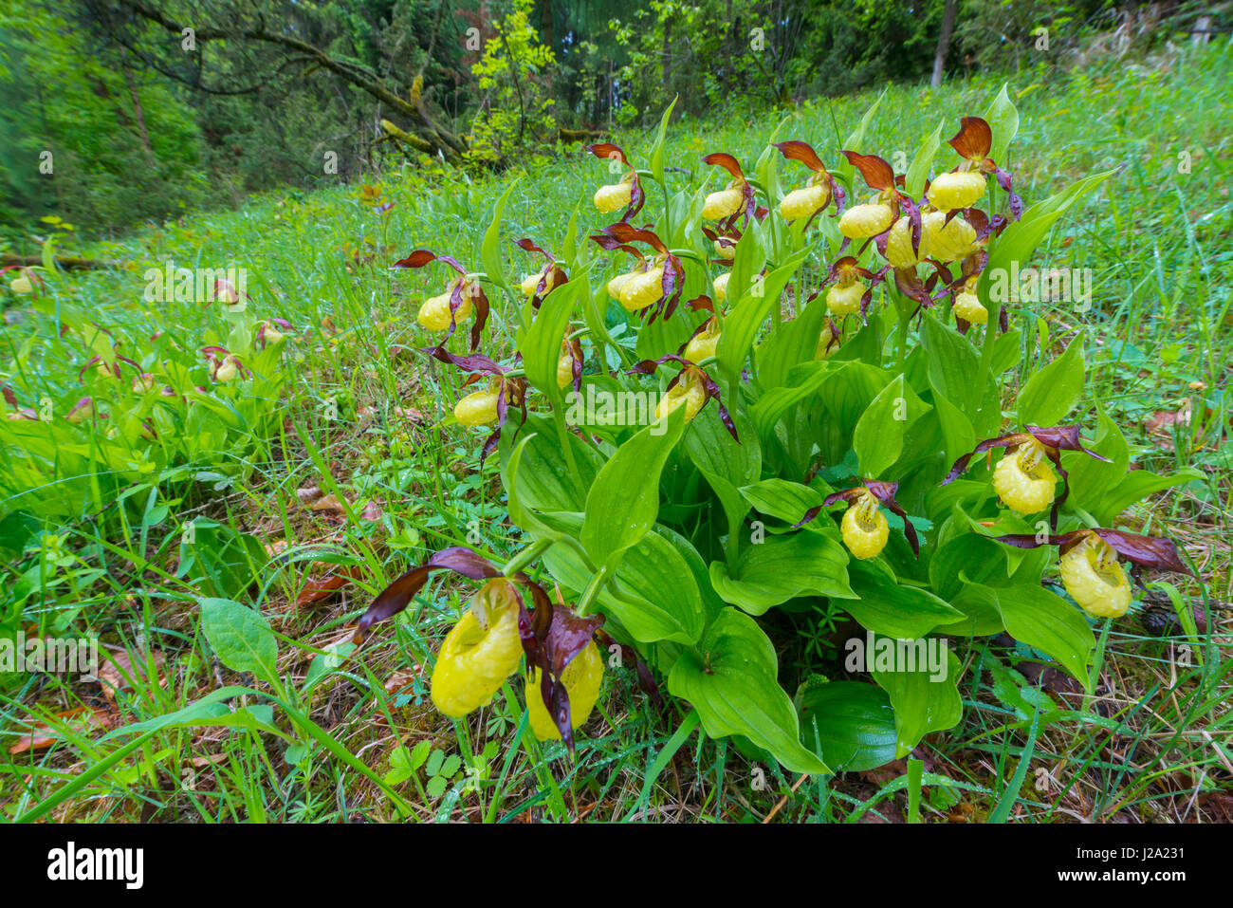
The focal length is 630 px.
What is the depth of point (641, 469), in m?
0.178
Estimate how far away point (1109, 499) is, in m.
0.203
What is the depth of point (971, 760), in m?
0.219
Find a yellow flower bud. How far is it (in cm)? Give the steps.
Position in the image: (479, 653)
Opposite edges: (449, 714), (508, 583)
Size in pixels = sqrt((508 - 449)**2 + (714 - 583)**2) = 144 px
Real size ~ 3.7 cm
Depth = focal length * real size / size in pixels = 630 * 3.7 / 144 = 16.2 cm
